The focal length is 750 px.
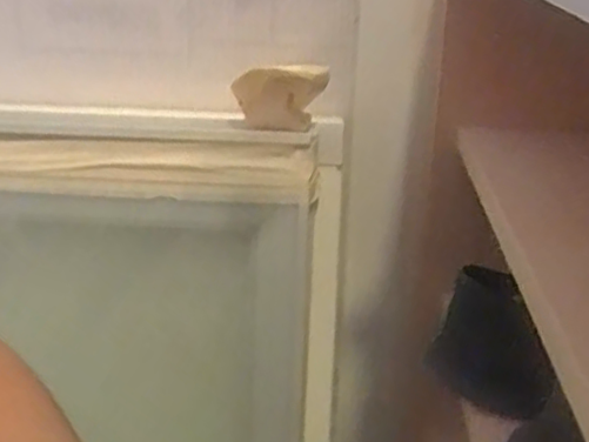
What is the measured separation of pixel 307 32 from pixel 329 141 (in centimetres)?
10.3

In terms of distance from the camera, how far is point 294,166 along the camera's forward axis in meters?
0.590

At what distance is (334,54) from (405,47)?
0.084m

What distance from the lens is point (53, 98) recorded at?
677 mm

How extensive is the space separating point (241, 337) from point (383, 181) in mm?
253

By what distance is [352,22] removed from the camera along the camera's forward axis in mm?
660

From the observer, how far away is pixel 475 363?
54.3cm

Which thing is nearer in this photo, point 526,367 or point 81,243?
point 526,367

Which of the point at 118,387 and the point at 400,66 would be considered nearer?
the point at 118,387

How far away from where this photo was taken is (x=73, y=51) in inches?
26.14

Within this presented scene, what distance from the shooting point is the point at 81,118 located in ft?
2.080

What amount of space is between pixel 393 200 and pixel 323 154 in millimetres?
168

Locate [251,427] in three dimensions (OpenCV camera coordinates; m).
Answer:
(-0.035, 0.166, 0.609)

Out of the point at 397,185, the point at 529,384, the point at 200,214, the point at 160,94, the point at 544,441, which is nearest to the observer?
the point at 544,441

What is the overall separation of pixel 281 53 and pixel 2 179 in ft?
0.861

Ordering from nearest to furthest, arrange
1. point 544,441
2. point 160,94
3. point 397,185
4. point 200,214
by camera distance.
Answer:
point 544,441 < point 200,214 < point 160,94 < point 397,185

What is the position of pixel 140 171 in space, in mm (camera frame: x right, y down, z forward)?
(-124, -40, 596)

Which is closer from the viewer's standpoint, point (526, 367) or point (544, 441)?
point (544, 441)

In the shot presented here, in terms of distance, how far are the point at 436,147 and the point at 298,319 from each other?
0.716ft

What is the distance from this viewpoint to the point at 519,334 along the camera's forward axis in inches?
19.88

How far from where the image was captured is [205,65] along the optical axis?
26.33 inches

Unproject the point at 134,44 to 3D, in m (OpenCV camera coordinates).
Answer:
(-0.144, -0.160, 0.662)

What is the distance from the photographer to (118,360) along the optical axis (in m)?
0.620
